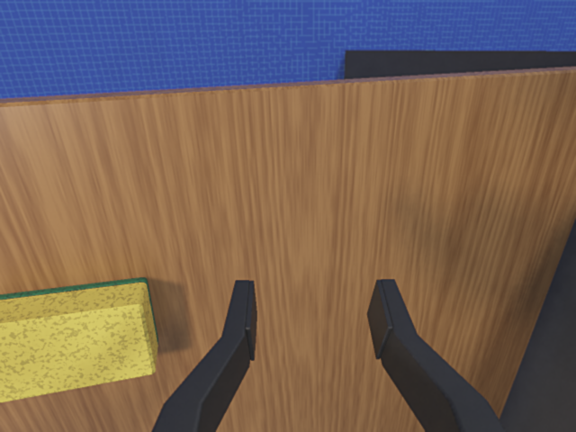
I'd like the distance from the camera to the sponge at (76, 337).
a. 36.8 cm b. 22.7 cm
b. 22.7 cm
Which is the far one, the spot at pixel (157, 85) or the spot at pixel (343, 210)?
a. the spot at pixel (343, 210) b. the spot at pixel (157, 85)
b. the spot at pixel (157, 85)
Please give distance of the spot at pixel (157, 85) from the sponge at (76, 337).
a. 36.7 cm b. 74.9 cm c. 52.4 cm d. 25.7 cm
b. 74.9 cm
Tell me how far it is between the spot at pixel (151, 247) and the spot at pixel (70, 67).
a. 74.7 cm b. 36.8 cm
a. 74.7 cm
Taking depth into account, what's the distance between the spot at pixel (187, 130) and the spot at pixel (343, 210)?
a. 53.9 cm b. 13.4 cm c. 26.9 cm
b. 13.4 cm
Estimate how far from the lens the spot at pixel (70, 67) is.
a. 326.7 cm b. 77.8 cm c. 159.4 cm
b. 77.8 cm
